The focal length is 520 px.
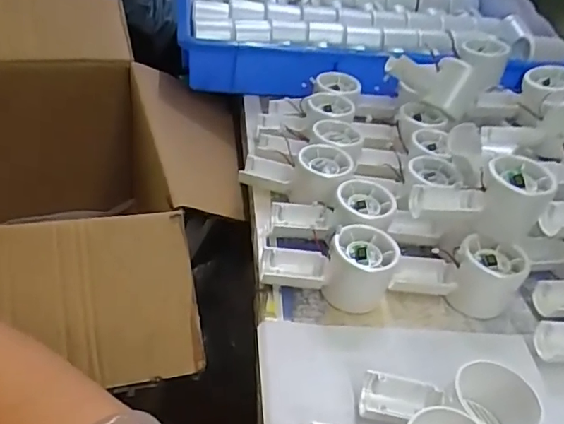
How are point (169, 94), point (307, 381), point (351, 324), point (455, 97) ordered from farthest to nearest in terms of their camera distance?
point (169, 94)
point (455, 97)
point (351, 324)
point (307, 381)

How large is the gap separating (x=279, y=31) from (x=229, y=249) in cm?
40.1

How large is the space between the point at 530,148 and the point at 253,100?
366mm

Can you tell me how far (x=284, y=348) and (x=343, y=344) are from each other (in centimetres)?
5.1

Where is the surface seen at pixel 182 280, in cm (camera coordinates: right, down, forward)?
(-9.0, 6.1, 46.3)

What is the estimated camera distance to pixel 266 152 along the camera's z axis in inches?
23.33

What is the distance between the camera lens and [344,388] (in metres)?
0.405

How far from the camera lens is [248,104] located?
769 mm

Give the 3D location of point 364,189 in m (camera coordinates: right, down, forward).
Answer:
(0.080, -0.021, 0.522)

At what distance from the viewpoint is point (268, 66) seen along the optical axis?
71.1 cm

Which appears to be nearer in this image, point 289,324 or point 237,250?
point 289,324

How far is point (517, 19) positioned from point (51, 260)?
2.468 feet

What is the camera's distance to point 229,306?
0.949 meters

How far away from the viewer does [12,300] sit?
0.435 metres

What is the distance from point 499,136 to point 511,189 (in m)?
0.161

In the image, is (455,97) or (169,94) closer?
(455,97)

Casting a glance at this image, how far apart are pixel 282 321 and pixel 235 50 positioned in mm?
391

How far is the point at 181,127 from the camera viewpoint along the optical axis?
0.768m

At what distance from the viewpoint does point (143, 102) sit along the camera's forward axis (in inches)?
29.68

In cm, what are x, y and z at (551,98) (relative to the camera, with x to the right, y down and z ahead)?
(28.7, -12.0, 59.2)

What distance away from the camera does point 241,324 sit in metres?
0.935

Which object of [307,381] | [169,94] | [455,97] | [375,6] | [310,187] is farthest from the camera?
[375,6]

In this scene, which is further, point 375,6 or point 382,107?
point 375,6
